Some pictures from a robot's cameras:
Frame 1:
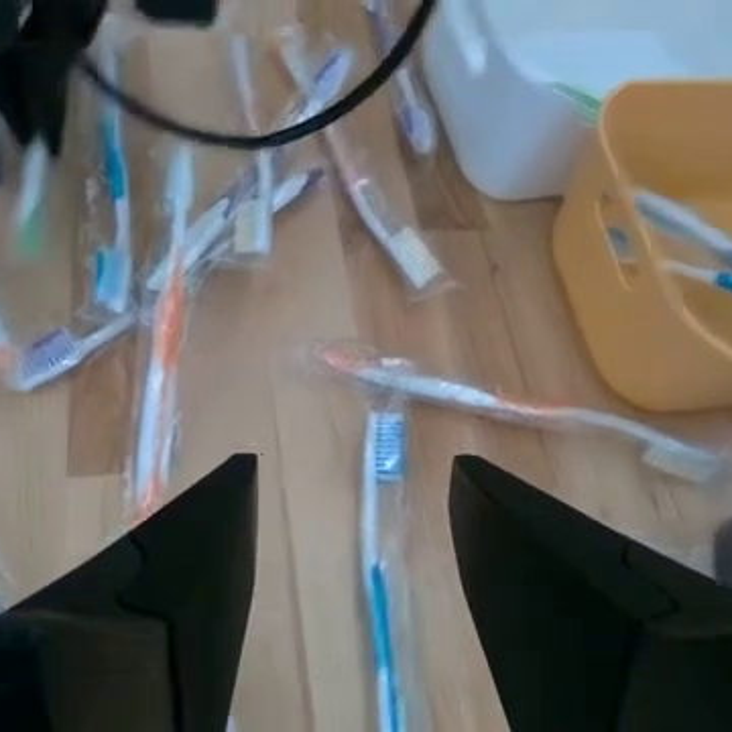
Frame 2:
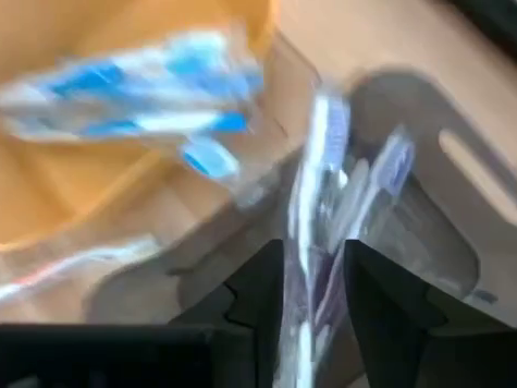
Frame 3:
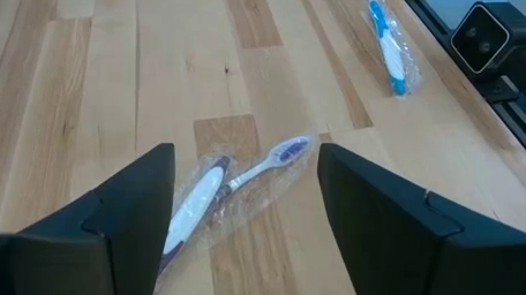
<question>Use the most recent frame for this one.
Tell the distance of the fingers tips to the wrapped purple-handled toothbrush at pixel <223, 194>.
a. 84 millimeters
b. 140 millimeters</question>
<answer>b</answer>
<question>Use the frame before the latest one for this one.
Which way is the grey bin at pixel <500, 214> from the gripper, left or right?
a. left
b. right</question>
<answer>b</answer>
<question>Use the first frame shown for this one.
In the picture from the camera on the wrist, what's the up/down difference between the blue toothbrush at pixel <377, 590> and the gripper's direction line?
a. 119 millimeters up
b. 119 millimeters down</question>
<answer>b</answer>
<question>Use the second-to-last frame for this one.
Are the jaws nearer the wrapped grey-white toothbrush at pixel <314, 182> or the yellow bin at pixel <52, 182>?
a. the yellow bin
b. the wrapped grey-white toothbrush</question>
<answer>b</answer>
